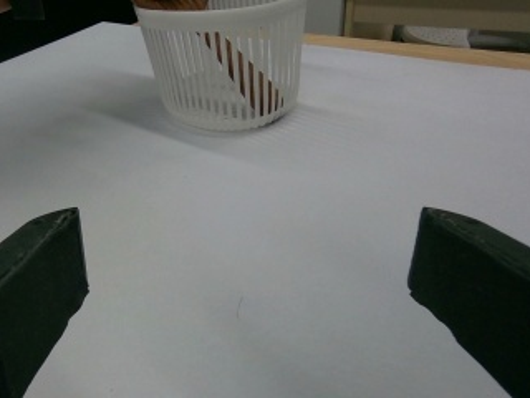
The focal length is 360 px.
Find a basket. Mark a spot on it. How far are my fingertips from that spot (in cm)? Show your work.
Where the fingertips would meet: pixel (243, 219), depth ≈ 11.2 cm
Basket: pixel (224, 48), depth ≈ 25.1 cm
Ahead = object depth - fingertip depth = 25.1 - 11.2 = 13.9 cm
Right of the fingertips ≈ -0.2 cm
Down from the fingertips ≈ -11.1 cm
Total distance = √(ahead² + right² + down²) = √(13.9² + (-0.2)² + (-11.1)²) = 17.8 cm
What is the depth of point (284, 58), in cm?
26.8
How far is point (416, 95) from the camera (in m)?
0.31
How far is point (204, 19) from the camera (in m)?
0.24
